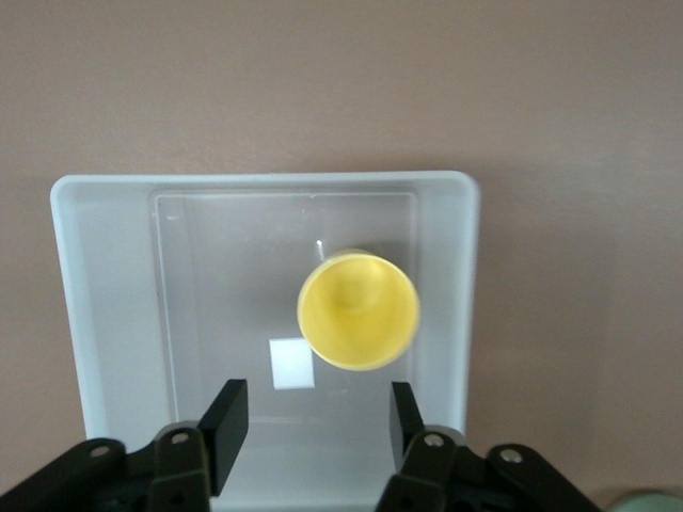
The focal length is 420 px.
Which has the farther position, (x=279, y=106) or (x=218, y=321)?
(x=218, y=321)

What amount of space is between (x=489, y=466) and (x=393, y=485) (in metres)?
0.032

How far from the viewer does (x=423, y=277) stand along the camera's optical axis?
0.350 meters

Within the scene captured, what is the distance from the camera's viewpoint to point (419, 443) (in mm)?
114

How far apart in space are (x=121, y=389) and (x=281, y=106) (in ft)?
0.801

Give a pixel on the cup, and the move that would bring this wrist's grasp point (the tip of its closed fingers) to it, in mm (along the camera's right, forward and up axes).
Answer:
[358, 309], offset (21, 184, 21)

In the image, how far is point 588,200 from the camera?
340 millimetres

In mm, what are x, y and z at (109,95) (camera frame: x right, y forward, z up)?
(-181, 315, 127)

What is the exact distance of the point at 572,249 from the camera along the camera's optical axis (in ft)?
1.140

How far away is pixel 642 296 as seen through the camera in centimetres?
35.7

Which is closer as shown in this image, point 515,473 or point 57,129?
point 515,473

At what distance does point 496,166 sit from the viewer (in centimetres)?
33.3

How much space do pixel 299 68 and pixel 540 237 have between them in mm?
238

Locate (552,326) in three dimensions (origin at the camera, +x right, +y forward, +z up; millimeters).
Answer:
(182, 360, -58)

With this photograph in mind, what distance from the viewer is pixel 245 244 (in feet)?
1.117

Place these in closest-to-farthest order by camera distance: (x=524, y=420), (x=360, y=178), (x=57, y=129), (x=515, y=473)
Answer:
(x=515, y=473) → (x=360, y=178) → (x=57, y=129) → (x=524, y=420)

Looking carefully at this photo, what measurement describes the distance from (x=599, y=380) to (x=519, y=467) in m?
0.333

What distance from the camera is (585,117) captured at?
0.327 m
